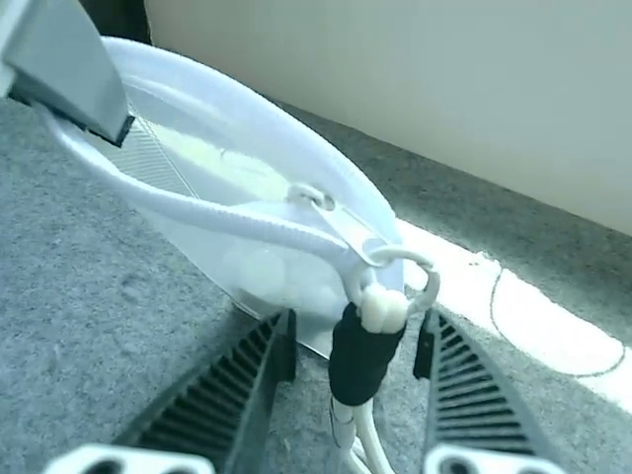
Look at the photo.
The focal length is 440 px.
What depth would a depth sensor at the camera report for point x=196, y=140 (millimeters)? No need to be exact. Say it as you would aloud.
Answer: One hundred fifty-eight millimetres.
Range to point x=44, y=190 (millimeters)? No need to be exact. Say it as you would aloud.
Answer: Four hundred twenty-five millimetres.
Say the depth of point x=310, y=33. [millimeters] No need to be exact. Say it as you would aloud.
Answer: Five hundred fifteen millimetres.
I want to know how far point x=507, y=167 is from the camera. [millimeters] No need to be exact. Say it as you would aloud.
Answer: Four hundred fifty-four millimetres.
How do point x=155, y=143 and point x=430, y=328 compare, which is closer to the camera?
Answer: Point x=430, y=328.
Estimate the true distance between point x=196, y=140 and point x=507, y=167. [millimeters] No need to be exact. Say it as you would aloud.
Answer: Three hundred seventy-six millimetres.
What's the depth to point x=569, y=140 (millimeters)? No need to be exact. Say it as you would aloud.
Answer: Four hundred six millimetres.
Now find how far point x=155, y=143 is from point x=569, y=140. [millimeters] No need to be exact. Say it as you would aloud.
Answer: Three hundred seventy-two millimetres.
